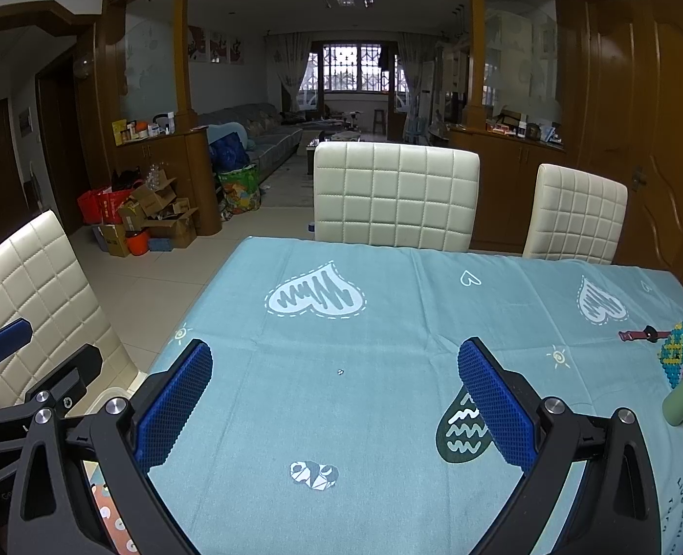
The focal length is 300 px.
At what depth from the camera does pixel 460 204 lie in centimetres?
65.9

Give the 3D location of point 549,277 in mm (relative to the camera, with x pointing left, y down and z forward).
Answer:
(-455, 5, 547)

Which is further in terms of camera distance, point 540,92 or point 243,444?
point 540,92

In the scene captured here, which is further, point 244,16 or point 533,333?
point 244,16

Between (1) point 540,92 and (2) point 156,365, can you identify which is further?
(1) point 540,92

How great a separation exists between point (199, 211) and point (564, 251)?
2331mm

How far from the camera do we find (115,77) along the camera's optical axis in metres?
1.53

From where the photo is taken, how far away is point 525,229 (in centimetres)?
189.9

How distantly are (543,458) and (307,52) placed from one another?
616.5 centimetres

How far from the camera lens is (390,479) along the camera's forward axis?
26.3cm

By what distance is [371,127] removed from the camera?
17.231ft

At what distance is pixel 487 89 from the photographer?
1.79 metres

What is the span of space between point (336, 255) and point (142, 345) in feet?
4.33

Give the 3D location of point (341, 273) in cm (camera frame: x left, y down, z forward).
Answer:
(0.1, -0.7, 56.3)

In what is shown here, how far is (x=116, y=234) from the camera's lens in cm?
188.7

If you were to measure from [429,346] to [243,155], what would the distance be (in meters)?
2.67

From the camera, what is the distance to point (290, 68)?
4658mm
